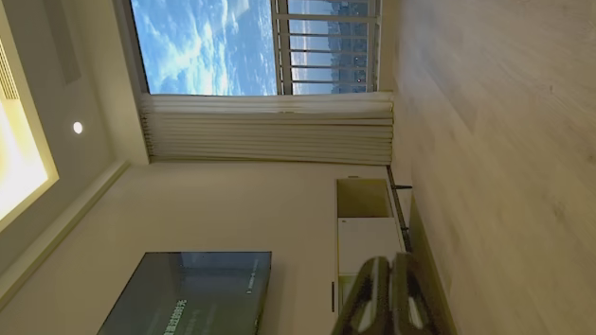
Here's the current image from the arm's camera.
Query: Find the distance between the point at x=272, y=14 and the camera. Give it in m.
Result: 4.03 m
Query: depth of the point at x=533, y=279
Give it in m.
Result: 1.09 m
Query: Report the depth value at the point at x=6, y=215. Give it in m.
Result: 3.17 m
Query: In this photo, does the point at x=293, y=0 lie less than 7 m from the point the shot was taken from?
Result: yep
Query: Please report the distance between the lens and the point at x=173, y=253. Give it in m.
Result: 2.90 m
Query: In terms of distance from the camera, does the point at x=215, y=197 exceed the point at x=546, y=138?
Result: yep
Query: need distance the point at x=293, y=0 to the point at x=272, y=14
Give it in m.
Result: 0.21 m
